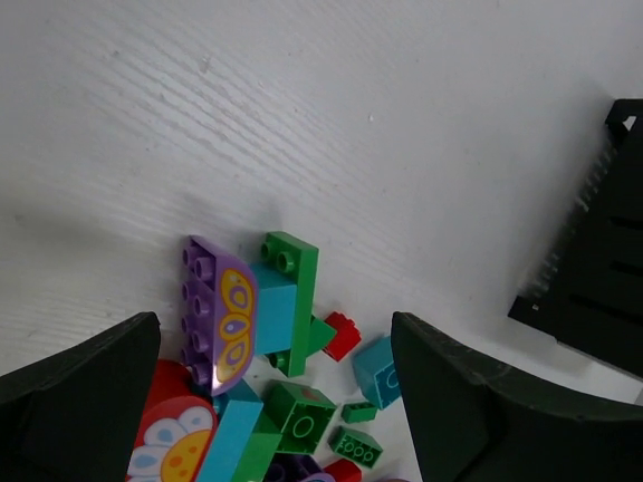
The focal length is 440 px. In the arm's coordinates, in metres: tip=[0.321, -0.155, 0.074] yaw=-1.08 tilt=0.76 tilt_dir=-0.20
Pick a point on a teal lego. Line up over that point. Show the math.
Teal lego: pixel (373, 367)
Where the gripper would land: (232, 292)
Error right in the picture ≈ 0.093 m
Error up in the picture ≈ -0.071 m
Picture right, in the arm's axes = (cos(yaw), sin(yaw)) = (cos(-1.08), sin(-1.08)) = (0.471, -0.882)
Picture up, in the arm's axes = (-sin(yaw), cos(yaw)) = (0.882, 0.471)
Move = error right * picture right + error up * picture up = 0.093 * (0.471, -0.882) + (-0.071) * (0.882, 0.471) = (-0.019, -0.115) m
New position = tip + move = (0.321, -0.155) + (-0.019, -0.115) = (0.302, -0.270) m
Distance to move = sqrt((-0.019)^2 + (-0.115)^2) = 0.117 m
Lined up already (within 0.02 m)? 0.117 >= 0.02, so no
